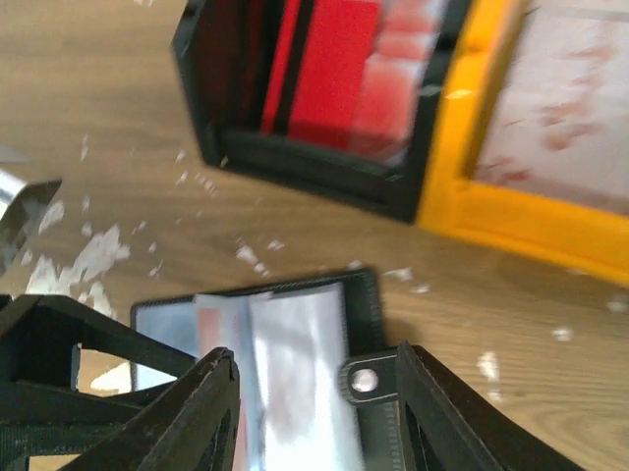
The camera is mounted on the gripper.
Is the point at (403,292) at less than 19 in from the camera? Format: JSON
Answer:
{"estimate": true}
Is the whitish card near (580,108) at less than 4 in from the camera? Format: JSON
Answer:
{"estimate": false}
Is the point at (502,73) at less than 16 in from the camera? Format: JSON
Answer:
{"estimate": true}
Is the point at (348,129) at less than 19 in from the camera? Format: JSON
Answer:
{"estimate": true}
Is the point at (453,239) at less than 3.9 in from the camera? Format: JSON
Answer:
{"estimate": false}
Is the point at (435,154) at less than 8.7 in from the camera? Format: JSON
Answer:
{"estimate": true}
